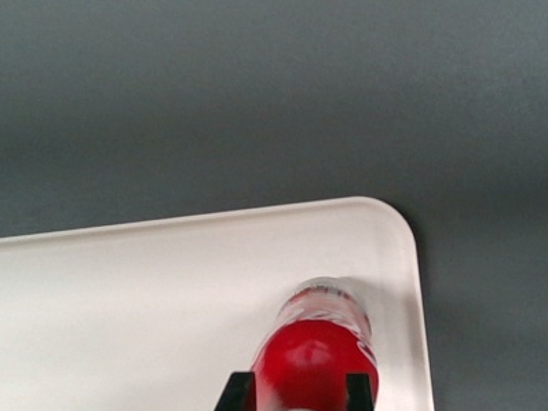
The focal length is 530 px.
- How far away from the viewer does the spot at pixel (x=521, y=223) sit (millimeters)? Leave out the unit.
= 314
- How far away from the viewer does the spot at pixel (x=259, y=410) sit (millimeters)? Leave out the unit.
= 159
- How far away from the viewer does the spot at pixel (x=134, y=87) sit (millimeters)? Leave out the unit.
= 356
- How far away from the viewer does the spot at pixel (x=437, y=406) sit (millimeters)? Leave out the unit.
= 317
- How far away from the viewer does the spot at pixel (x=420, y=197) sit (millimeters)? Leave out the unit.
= 324
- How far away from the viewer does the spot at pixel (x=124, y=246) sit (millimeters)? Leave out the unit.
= 351
